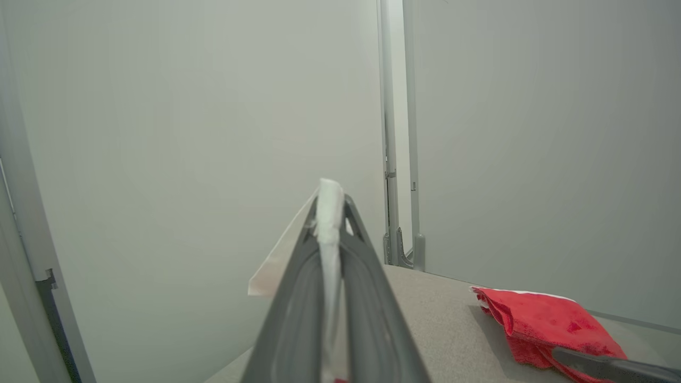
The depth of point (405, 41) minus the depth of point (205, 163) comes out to 37 cm.
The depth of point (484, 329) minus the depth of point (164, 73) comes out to -10 cm.
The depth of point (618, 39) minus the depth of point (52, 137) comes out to 17 cm.
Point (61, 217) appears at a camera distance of 39 cm.
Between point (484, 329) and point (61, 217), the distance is 68 cm.
